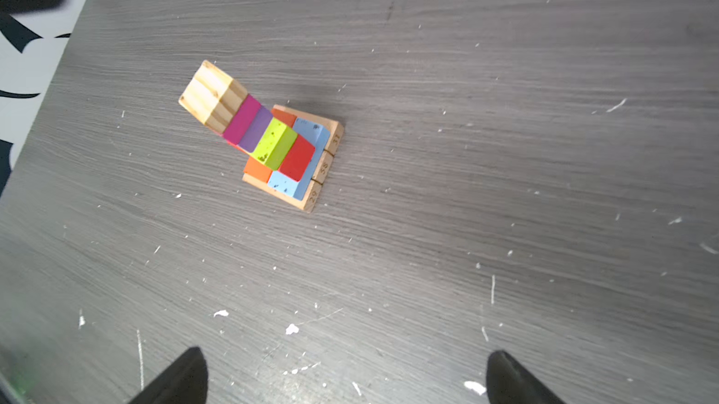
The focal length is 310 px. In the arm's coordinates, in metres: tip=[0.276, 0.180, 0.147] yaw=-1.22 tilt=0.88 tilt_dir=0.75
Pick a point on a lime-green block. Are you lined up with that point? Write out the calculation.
Lime-green block: pixel (271, 150)
Going straight down, the gripper lands at: (428, 327)
Offset right in the image ≈ -0.080 m
Offset up in the image ≈ 0.106 m
Image right, in the arm's axes = (cos(yaw), sin(yaw)) = (cos(-1.22), sin(-1.22)) = (0.344, -0.939)
Image up, in the arm's axes = (-sin(yaw), cos(yaw)) = (0.939, 0.344)
Move = offset right × image right + offset up × image up = -0.080 × (0.344, -0.939) + 0.106 × (0.939, 0.344) = (0.072, 0.112) m
New position = tip + move = (0.276, 0.180) + (0.072, 0.112) = (0.348, 0.292) m
Distance to move = √(0.072² + 0.112²) = 0.133 m
Lined up (within 0.02 m)? 0.133 ≥ 0.02, so no
